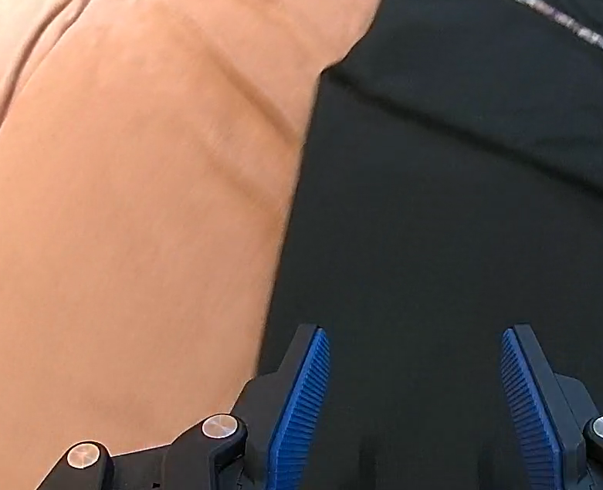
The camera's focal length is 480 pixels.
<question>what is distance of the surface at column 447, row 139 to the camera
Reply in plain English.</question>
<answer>In this image, the depth of the surface at column 447, row 139 is roughly 0.269 metres.</answer>
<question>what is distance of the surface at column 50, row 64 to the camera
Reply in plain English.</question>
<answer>In this image, the depth of the surface at column 50, row 64 is roughly 0.285 metres.</answer>
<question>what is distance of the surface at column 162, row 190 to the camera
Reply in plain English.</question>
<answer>In this image, the depth of the surface at column 162, row 190 is roughly 0.251 metres.</answer>
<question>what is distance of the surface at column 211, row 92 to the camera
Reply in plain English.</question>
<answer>In this image, the depth of the surface at column 211, row 92 is roughly 0.281 metres.</answer>
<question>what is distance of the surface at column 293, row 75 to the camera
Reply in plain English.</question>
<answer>In this image, the depth of the surface at column 293, row 75 is roughly 0.292 metres.</answer>
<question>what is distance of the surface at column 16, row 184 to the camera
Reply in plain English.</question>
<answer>In this image, the depth of the surface at column 16, row 184 is roughly 0.246 metres.</answer>
